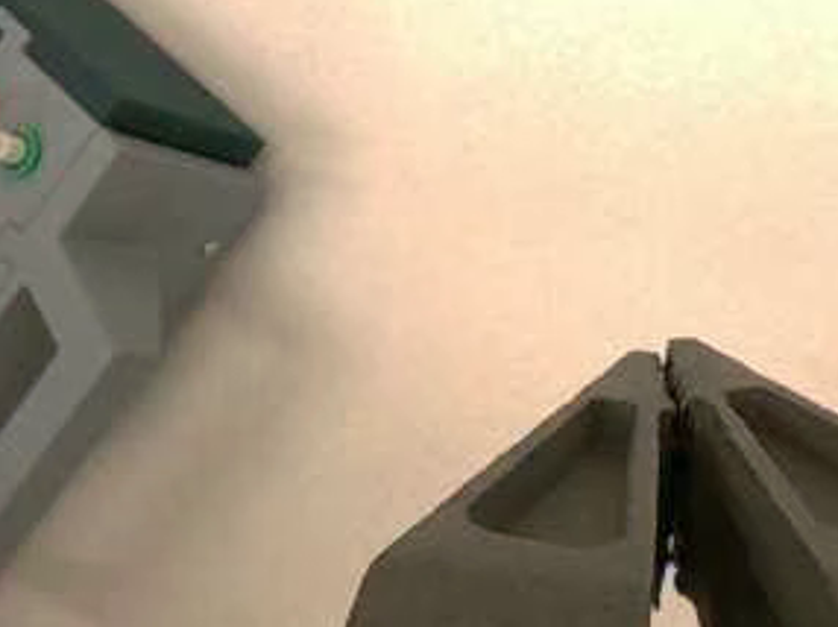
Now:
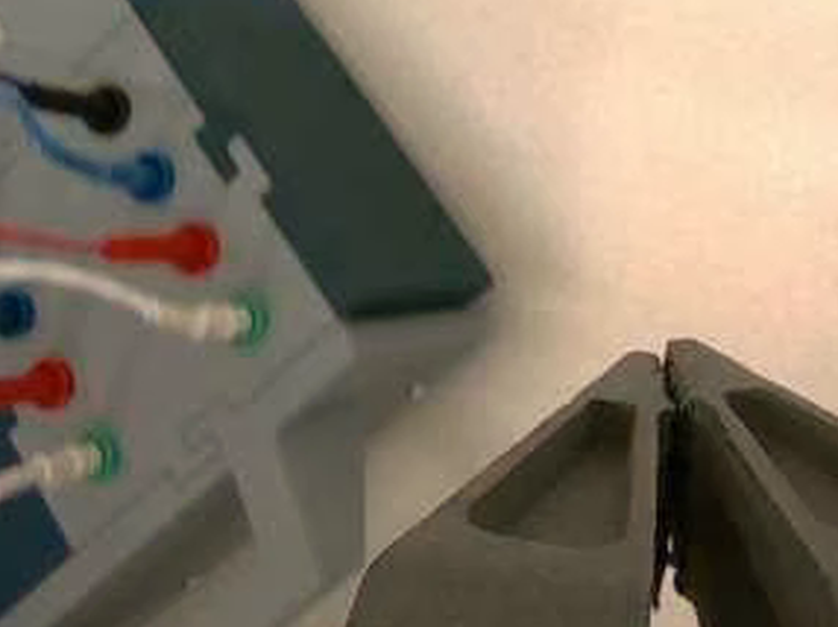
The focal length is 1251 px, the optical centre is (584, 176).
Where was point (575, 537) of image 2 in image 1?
on the gripper
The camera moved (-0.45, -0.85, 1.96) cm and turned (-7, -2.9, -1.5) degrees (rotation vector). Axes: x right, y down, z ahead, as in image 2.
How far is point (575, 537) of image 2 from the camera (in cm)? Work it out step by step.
Match in image 1: it moves with the camera, so can't triangulate
Estimated depth ~ 8.9 cm
